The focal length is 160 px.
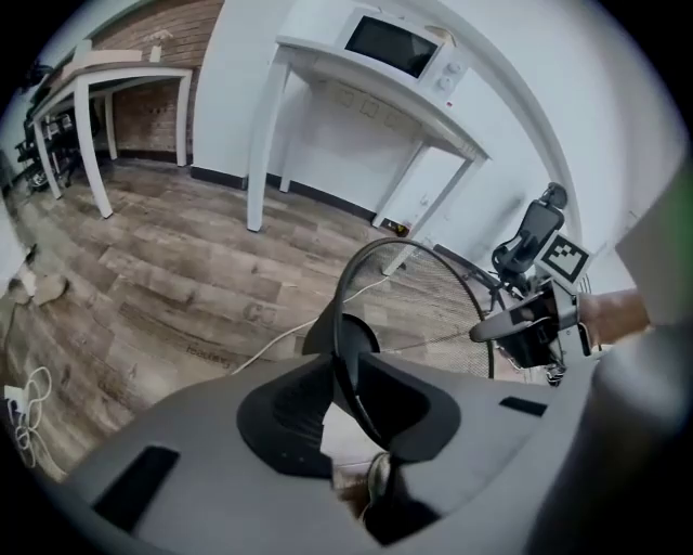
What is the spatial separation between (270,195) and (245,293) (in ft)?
2.480

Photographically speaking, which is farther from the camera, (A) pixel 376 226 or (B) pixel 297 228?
(A) pixel 376 226

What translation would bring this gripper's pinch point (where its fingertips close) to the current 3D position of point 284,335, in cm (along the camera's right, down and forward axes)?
(-20.4, 14.4, 39.0)

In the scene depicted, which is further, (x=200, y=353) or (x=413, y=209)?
(x=413, y=209)

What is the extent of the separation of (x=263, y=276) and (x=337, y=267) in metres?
0.350

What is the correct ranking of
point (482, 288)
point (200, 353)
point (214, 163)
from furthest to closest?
point (482, 288) → point (214, 163) → point (200, 353)

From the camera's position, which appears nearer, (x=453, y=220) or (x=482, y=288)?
(x=453, y=220)

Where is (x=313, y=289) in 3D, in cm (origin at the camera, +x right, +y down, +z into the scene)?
(-12.6, 6.1, 66.4)

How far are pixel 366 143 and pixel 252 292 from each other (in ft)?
3.459

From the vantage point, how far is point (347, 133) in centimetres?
81.6

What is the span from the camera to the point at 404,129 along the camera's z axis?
0.659 metres

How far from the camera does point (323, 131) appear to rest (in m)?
0.805

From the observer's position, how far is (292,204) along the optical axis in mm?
1006

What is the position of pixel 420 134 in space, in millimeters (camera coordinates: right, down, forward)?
(371, -681, 603)

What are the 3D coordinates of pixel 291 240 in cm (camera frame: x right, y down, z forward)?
(-26.4, -17.8, 79.4)

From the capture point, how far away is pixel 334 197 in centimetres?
114.5

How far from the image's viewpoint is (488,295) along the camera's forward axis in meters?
1.478

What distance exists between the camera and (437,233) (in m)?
1.336

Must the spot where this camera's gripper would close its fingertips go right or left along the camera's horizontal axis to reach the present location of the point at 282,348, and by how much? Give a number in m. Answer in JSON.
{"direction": "left", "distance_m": 0.204}

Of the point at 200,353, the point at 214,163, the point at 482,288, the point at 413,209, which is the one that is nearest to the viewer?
the point at 200,353

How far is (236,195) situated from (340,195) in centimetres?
70.8

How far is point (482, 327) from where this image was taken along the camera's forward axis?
0.174 metres

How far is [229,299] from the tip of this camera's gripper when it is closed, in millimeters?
554

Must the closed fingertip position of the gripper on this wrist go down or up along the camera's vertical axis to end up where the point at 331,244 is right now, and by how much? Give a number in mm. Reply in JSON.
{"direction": "up", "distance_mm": 227}

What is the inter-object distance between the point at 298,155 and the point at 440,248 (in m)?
1.447

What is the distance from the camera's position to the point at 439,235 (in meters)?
1.350

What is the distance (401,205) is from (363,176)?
371mm
